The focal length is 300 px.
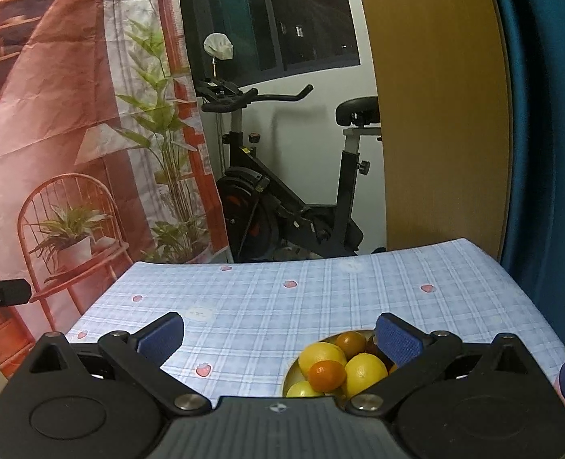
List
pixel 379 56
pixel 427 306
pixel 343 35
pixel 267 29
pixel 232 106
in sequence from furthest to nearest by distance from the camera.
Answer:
pixel 267 29, pixel 343 35, pixel 232 106, pixel 379 56, pixel 427 306

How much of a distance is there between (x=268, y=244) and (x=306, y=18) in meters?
1.21

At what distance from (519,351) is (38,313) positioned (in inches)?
47.22

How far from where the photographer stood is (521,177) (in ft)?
1.59

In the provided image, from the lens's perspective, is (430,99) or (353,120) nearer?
(430,99)

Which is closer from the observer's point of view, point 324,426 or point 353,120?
point 324,426

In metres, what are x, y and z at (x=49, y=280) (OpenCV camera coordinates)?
(-0.816, 0.168, 0.815)

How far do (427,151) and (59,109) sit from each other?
112.1 centimetres

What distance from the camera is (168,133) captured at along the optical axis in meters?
1.16

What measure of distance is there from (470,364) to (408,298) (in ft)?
1.48

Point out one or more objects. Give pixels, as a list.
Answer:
- lemon (320, 355)

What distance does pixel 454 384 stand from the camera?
0.186 feet

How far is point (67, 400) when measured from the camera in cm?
4.6

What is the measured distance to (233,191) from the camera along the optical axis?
1.47m

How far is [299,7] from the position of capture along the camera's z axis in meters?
1.27

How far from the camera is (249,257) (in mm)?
1597

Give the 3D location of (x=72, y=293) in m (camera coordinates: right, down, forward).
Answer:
(-0.770, 0.227, 0.895)

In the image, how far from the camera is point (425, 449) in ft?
0.13
